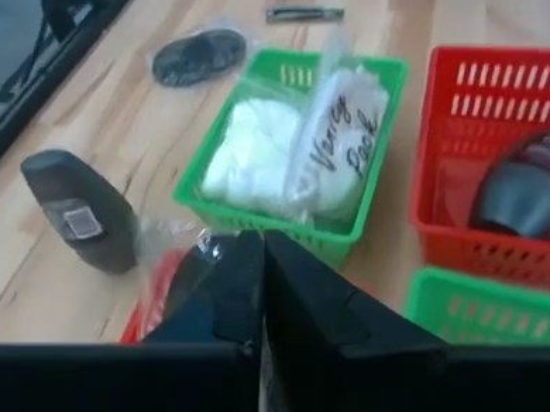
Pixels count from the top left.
Tell me which of the dark bottle @ (89, 210) and the green basket @ (286, 67) is more distant from the lens.
The green basket.
Hey, how wide's the dark bottle @ (89, 210)? Give it in metres.
Around 0.042 m.
